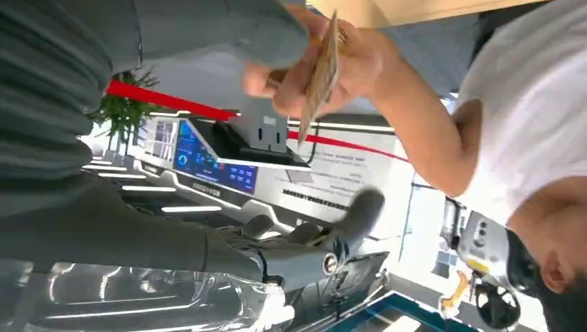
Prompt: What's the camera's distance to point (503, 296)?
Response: 59 in

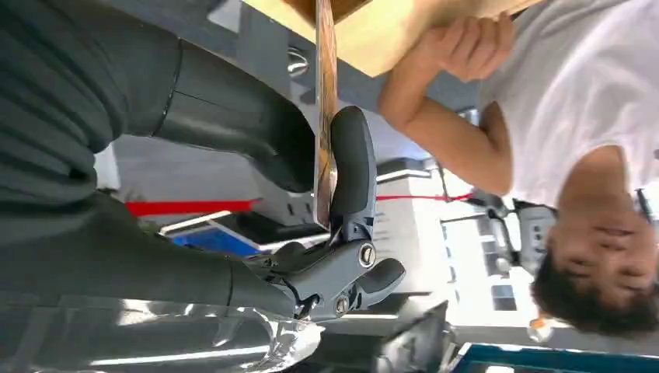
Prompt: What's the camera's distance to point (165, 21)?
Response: 59 in

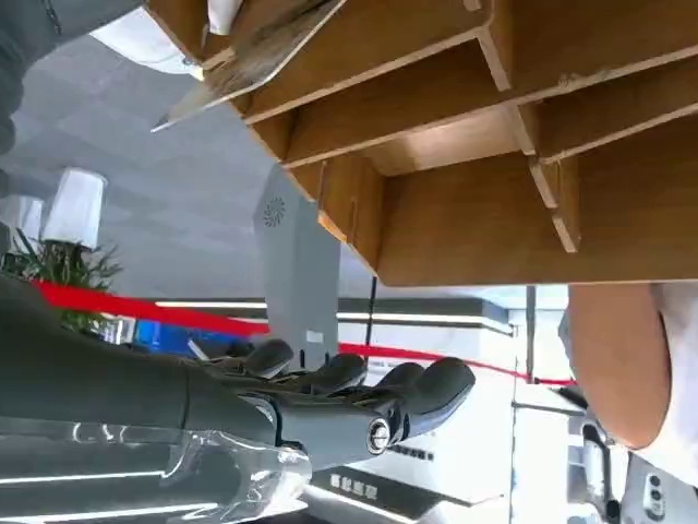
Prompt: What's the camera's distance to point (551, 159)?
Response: 6 in

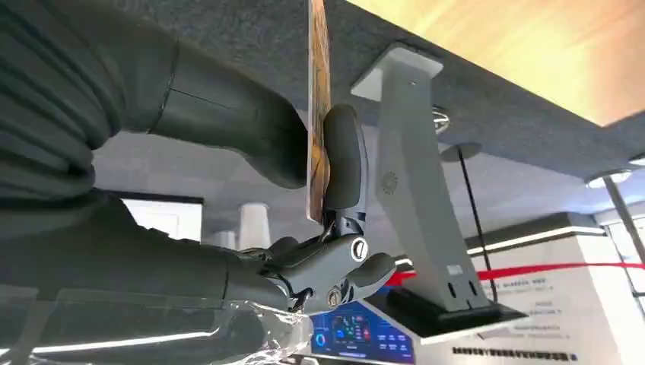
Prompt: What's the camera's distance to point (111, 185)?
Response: 88 in

